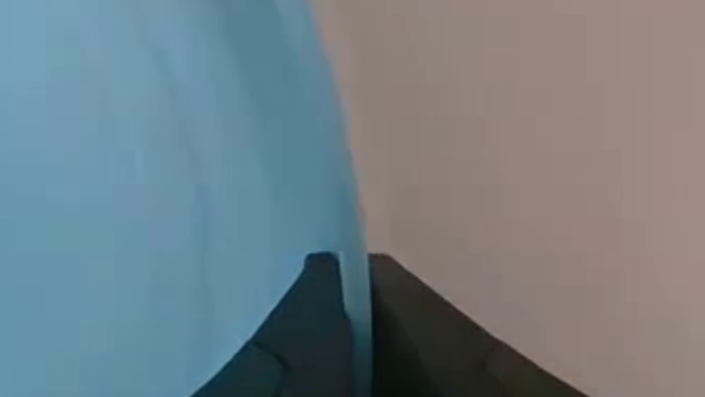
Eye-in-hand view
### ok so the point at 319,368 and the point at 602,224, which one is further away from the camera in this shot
The point at 602,224

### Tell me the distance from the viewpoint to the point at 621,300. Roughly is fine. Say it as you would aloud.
Eighteen centimetres

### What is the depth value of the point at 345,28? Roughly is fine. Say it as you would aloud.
Twenty-two centimetres

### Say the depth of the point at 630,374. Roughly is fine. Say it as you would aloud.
Eighteen centimetres

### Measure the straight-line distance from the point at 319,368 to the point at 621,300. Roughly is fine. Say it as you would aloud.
Thirteen centimetres

